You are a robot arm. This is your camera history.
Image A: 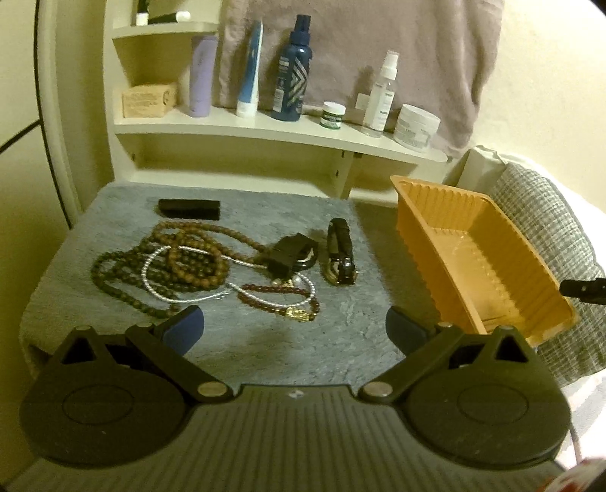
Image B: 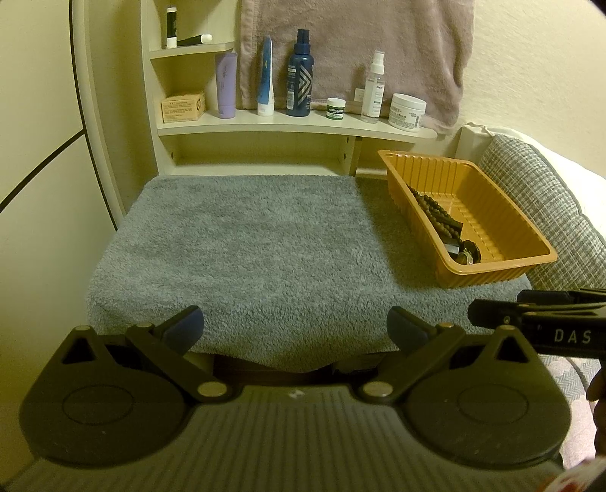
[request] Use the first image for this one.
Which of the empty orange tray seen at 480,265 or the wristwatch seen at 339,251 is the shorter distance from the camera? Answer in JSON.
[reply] {"answer": "wristwatch"}
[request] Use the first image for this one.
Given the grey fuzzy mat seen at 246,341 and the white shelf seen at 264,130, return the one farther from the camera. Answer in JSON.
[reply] {"answer": "white shelf"}
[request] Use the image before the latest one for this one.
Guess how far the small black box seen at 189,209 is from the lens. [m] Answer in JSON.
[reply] {"answer_m": 0.306}
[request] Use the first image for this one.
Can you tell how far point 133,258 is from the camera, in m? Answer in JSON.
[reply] {"answer_m": 0.242}
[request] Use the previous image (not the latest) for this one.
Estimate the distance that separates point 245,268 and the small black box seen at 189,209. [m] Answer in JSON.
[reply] {"answer_m": 0.101}
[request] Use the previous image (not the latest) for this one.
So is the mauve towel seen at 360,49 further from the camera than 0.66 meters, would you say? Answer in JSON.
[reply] {"answer": false}
